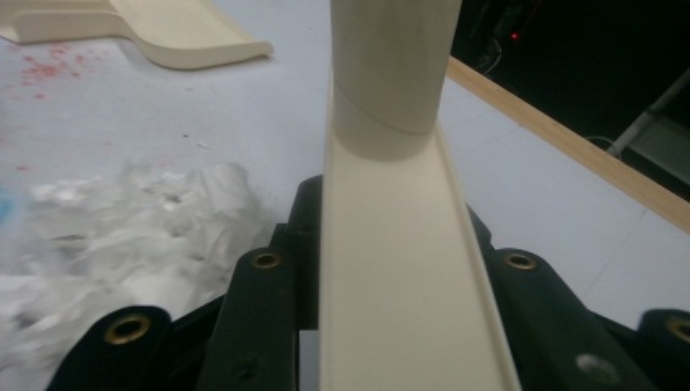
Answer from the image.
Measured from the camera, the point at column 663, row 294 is 22 centimeters away.
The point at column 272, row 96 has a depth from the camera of 28 centimeters.
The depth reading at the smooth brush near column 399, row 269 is 7 centimeters.
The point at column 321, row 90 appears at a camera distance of 30 centimeters.
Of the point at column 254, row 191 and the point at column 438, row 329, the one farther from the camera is the point at column 254, row 191.
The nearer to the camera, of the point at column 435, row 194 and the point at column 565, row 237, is the point at column 435, row 194.
